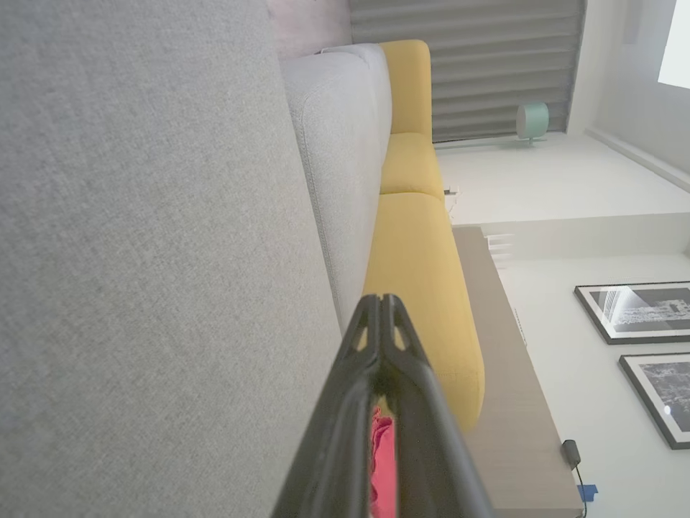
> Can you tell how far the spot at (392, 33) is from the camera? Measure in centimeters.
319.2 cm.
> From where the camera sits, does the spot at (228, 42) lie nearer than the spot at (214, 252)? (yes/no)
No.
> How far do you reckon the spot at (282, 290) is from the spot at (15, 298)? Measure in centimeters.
21.4 cm.
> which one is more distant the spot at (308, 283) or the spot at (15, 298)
The spot at (308, 283).
